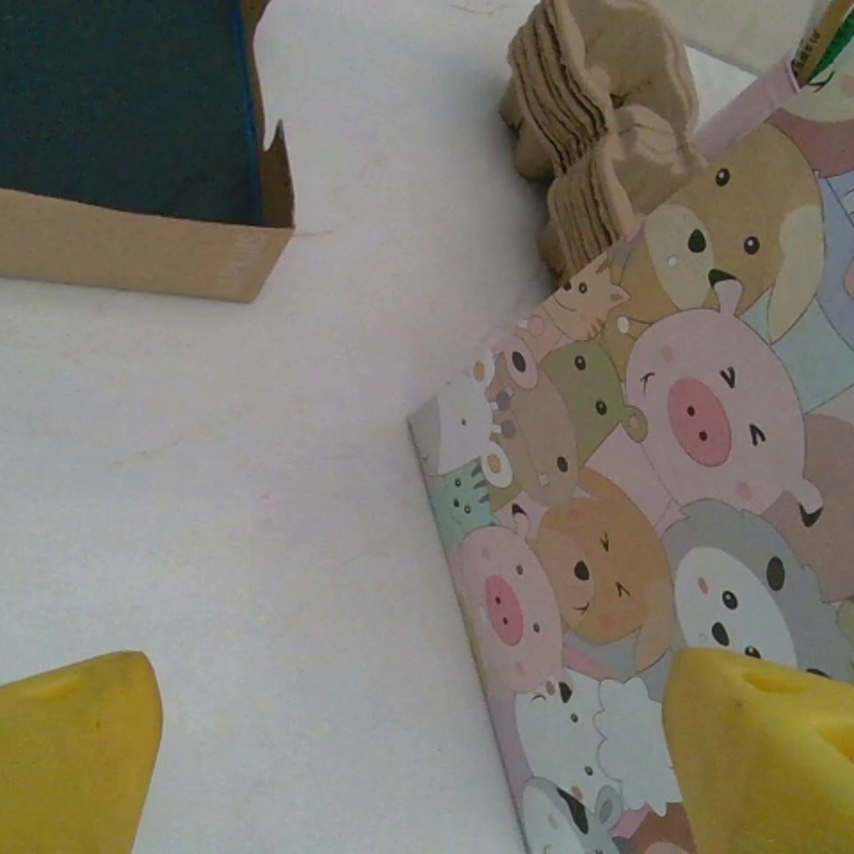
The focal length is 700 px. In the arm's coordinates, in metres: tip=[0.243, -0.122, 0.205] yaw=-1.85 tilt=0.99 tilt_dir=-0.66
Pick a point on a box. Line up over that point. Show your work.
Box: pixel (45, 141)
Where the gripper would land: (148, 729)
Error right in the image ≈ -0.077 m
Error up in the image ≈ 0.225 m
Image right, in the arm's axes = (cos(yaw), sin(yaw)) = (cos(-1.85), sin(-1.85)) = (-0.276, -0.961)
Image up, in the arm's axes = (-sin(yaw), cos(yaw)) = (0.961, -0.276)
Move = error right × image right + error up × image up = -0.077 × (-0.276, -0.961) + 0.225 × (0.961, -0.276) = (0.237, 0.012) m
New position = tip + move = (0.243, -0.122) + (0.237, 0.012) = (0.480, -0.110) m
Distance to move = √(0.237² + 0.012²) = 0.237 m
Already lined up (within 0.02 m)? 0.237 ≥ 0.02, so no
